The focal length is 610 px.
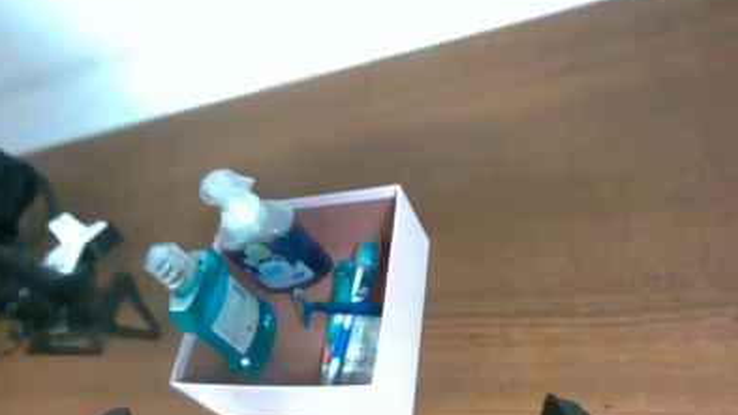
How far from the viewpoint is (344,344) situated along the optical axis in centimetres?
55.2

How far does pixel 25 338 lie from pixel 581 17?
27.57 inches

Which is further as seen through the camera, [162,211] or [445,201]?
[162,211]

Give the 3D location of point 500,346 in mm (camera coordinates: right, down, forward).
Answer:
(110, 118, 525)

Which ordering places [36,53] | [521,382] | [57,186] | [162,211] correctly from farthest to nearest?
[57,186] > [36,53] > [162,211] > [521,382]

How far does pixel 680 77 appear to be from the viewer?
62.9 cm

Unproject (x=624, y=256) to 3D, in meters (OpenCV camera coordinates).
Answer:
(0.215, 0.042, 0.536)

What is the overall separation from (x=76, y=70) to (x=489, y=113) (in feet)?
2.068

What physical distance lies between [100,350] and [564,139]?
0.570 metres

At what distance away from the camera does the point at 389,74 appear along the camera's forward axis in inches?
31.66

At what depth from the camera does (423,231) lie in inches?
24.75

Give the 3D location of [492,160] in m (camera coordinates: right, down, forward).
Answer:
(0.128, -0.049, 0.652)

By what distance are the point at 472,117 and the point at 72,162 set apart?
2.214ft

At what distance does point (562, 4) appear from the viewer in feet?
2.462

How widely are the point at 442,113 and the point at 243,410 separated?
39.8cm

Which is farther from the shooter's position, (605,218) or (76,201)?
(76,201)

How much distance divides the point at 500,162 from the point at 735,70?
23.1 cm

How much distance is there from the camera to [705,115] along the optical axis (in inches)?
23.35

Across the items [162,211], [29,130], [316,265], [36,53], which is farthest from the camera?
[29,130]

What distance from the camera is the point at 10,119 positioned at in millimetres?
1000

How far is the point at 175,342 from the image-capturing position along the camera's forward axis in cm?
65.9

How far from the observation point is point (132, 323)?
56.9 cm
